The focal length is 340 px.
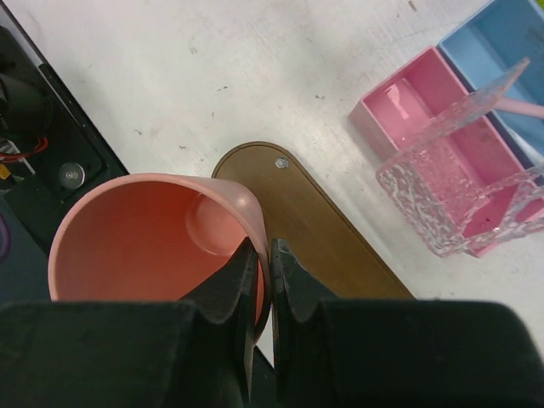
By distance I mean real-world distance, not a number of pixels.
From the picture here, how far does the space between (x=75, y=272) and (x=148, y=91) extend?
27.4cm

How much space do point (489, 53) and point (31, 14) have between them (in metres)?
0.491

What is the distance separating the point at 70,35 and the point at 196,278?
0.336 m

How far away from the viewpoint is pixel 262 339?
375 millimetres

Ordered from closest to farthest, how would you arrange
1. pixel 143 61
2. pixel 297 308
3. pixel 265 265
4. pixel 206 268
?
pixel 297 308, pixel 265 265, pixel 206 268, pixel 143 61

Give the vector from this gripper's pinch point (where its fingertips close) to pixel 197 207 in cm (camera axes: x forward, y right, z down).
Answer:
(6.8, -4.4, -1.6)

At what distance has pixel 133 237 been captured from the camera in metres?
0.173

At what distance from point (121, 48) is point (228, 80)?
4.90 inches

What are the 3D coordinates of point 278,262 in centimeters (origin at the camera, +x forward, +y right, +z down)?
(11.0, 0.3, 1.9)

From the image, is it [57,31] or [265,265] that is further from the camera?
[57,31]

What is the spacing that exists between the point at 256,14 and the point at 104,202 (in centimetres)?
29.5

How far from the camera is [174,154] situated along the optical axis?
36.8cm

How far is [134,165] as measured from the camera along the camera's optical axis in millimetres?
372

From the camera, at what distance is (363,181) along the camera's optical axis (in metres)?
0.354

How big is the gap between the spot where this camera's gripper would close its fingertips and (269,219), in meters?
0.191

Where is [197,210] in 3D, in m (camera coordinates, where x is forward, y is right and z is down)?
(0.218, -0.047, 0.005)

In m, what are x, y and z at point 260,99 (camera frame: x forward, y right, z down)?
(0.356, -0.010, -0.110)

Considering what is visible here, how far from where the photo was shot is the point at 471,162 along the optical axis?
1.043 ft

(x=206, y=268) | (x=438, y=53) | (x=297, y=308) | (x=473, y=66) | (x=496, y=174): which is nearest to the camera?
(x=297, y=308)

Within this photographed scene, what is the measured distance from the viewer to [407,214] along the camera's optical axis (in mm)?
254

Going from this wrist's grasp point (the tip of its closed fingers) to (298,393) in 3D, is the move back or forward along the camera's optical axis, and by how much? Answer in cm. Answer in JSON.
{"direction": "back", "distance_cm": 9.0}

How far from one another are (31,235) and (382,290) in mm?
397

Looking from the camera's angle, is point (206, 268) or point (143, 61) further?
point (143, 61)

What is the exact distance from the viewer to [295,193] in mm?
335

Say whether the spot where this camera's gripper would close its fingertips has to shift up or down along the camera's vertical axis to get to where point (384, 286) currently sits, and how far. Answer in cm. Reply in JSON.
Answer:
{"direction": "down", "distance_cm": 6.5}

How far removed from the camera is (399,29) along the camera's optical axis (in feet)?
1.118

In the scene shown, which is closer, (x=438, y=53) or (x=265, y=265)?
(x=265, y=265)
